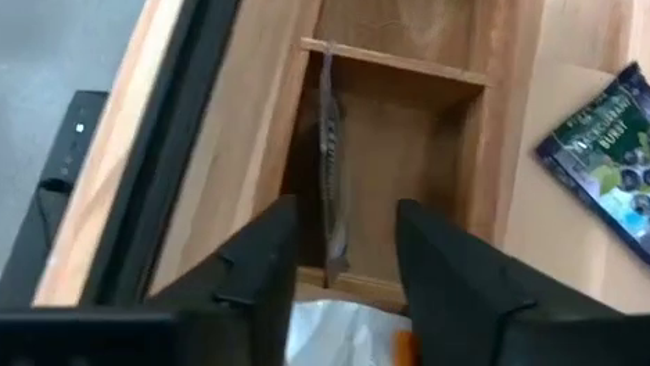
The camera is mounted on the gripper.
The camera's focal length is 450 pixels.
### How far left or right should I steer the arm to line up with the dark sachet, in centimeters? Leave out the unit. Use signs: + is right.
+12.7

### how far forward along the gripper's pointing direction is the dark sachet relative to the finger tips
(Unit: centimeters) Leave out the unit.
8.7

